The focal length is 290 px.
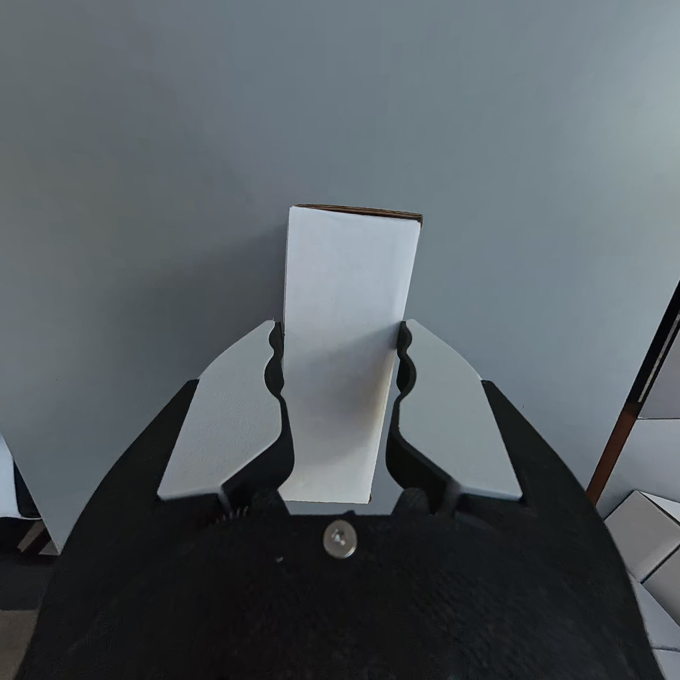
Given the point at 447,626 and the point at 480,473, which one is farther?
the point at 480,473

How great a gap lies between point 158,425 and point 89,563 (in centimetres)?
3.1

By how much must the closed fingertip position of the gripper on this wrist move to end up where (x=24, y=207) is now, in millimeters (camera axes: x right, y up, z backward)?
(-212, 82, -47)

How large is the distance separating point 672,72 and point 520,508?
0.30 meters

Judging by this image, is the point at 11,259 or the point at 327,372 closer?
the point at 327,372

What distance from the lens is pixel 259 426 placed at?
7.5 centimetres

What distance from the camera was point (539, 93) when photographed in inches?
7.33

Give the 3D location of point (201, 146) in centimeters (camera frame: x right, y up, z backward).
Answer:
(-9.0, 12.6, -18.6)

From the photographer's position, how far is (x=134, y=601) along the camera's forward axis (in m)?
0.04

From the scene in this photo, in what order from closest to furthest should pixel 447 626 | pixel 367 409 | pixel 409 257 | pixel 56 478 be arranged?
pixel 447 626 < pixel 409 257 < pixel 367 409 < pixel 56 478

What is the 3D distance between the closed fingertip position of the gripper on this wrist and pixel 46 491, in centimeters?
35.0

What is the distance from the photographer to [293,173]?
0.638ft

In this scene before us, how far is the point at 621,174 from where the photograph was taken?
0.21 m

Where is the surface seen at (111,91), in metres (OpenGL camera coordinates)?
(-0.139, 0.151, -0.173)

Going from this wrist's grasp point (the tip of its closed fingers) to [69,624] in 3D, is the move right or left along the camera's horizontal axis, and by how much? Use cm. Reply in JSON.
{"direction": "left", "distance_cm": 4.2}

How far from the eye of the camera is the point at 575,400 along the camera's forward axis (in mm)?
276

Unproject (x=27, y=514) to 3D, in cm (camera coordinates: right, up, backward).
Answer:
(-38.7, -21.6, -35.3)

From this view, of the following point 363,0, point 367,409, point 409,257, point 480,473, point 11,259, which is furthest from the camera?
point 11,259

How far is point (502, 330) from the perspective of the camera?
0.24 metres

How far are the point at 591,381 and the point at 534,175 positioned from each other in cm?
19.5

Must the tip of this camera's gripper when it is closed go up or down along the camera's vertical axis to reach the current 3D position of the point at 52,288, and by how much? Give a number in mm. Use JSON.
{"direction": "up", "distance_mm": 30}

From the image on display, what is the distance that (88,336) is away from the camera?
226mm

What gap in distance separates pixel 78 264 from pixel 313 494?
22.9cm

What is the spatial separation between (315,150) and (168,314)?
0.16 m

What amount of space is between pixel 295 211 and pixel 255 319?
13.5 centimetres

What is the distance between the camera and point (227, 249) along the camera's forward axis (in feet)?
0.69

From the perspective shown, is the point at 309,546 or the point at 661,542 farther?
the point at 661,542
